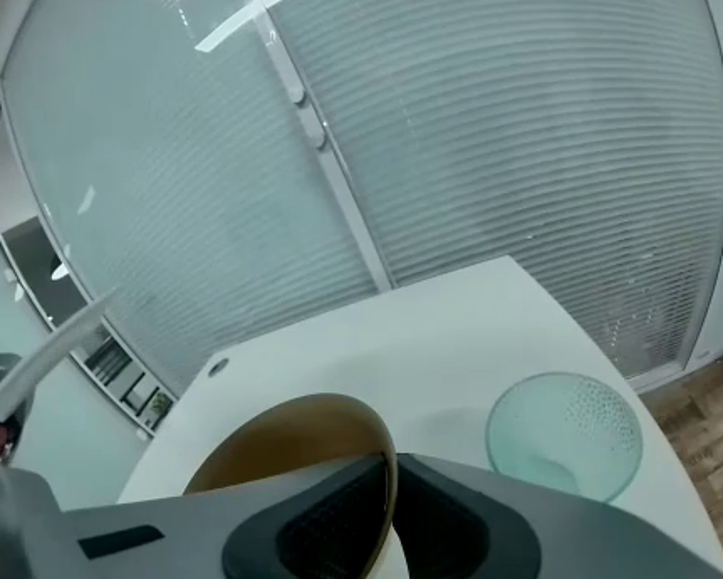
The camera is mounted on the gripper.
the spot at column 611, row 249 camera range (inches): 18.2
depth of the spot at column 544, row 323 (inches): 10.6
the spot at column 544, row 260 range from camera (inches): 20.4
